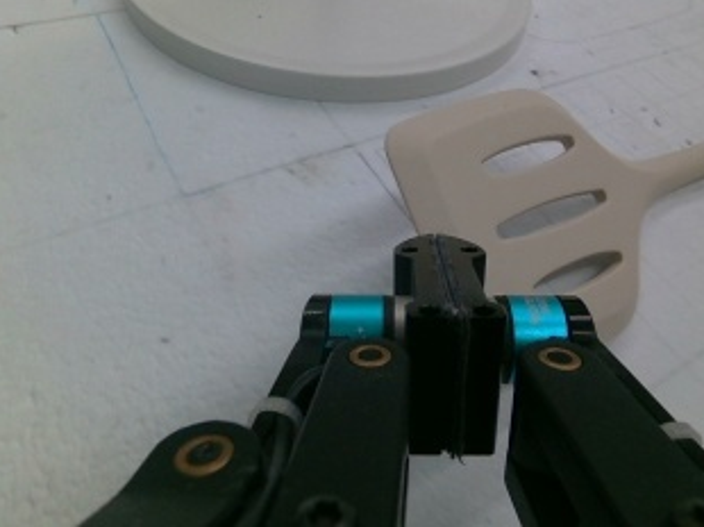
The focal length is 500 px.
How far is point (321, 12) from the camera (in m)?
0.228
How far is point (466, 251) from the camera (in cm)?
11.4
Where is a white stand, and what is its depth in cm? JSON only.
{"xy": [337, 42], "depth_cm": 21.5}
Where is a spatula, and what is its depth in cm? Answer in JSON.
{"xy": [464, 198], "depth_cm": 15.7}
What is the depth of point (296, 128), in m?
0.193
